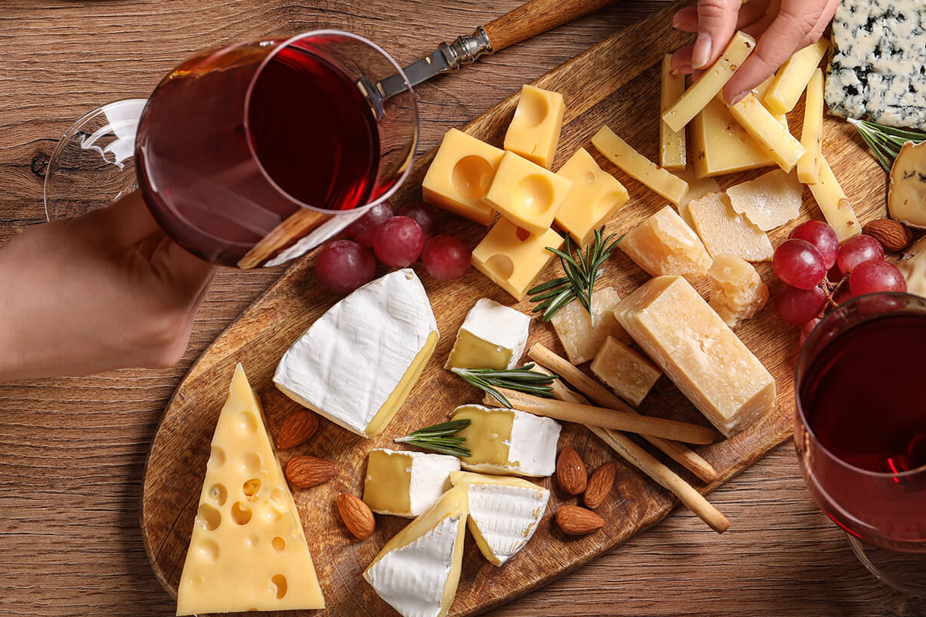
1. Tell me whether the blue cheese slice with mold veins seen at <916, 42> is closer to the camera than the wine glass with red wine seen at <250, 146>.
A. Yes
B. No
B.
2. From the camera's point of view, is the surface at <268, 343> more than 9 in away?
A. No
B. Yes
B.
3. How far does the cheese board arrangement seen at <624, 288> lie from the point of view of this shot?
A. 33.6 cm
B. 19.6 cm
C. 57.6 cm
C.
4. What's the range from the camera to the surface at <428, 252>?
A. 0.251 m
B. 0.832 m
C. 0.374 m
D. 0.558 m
D.
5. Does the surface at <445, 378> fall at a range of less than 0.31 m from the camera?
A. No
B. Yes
A.
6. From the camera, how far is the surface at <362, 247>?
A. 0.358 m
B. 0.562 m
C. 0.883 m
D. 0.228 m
B.
